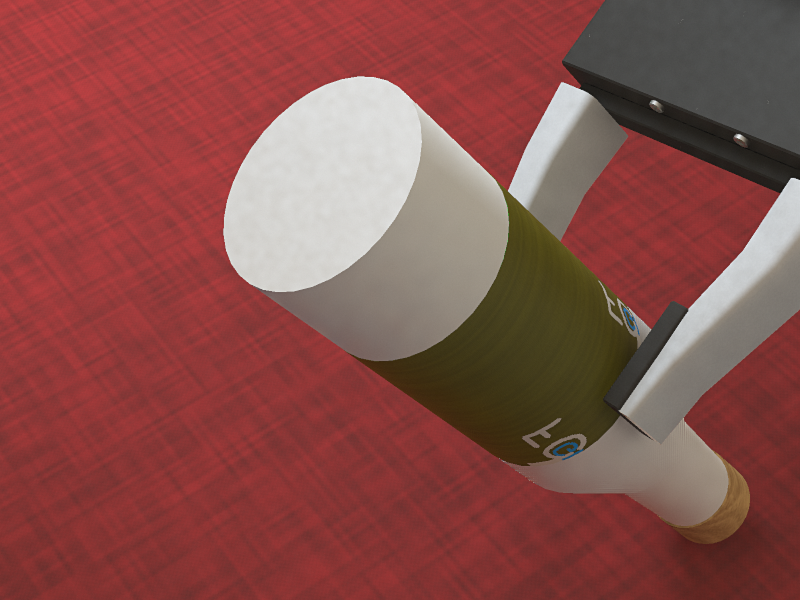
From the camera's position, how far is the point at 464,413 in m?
0.40

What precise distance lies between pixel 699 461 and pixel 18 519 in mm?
247

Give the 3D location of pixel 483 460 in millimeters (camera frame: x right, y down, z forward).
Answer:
(31, 60, 548)

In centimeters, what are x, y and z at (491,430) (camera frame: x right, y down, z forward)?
(2.5, 3.6, 40.6)

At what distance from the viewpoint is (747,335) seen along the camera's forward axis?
16.07 inches

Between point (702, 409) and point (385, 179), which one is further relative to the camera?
point (702, 409)

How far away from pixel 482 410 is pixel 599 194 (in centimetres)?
26.0

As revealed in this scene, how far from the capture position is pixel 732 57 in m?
0.43

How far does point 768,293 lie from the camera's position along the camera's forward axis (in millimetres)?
401

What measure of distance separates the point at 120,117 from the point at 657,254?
0.834ft

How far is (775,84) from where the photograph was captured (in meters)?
0.42

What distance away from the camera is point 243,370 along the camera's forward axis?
580 millimetres

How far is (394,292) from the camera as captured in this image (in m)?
0.35

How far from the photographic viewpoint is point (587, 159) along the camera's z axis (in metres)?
0.47

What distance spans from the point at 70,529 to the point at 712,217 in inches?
11.54

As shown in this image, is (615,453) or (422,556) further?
(422,556)

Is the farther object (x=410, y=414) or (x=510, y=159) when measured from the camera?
(x=510, y=159)
